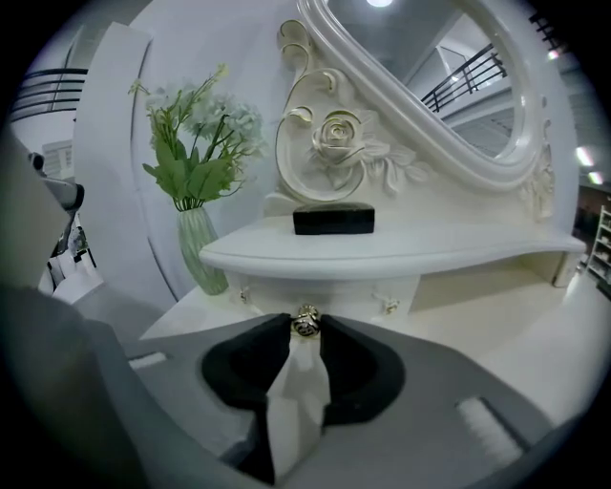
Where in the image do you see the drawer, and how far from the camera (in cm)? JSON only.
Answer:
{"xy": [337, 294], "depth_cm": 10.2}

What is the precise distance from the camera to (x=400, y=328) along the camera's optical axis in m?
0.120

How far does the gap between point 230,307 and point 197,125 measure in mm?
239

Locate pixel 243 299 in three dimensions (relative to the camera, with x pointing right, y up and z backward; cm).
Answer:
(-6.0, -5.4, -12.8)

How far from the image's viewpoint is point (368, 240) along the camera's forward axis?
0.344ft

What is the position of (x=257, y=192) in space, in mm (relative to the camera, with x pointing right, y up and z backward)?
(-84, 88, -236)

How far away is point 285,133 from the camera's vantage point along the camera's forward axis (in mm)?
169

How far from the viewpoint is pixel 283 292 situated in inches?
4.25

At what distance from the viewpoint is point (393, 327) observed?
120 mm

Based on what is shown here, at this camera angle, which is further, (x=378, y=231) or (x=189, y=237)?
(x=189, y=237)

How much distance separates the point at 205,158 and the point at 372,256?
0.204 meters

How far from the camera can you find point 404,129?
0.449 ft

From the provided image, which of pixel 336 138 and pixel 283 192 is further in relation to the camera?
pixel 283 192

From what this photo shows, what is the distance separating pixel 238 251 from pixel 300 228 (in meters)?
0.054

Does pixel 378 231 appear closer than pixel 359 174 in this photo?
Yes

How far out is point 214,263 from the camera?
4.17 inches

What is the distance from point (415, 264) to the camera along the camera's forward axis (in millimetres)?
75

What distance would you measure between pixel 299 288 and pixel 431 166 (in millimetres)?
233
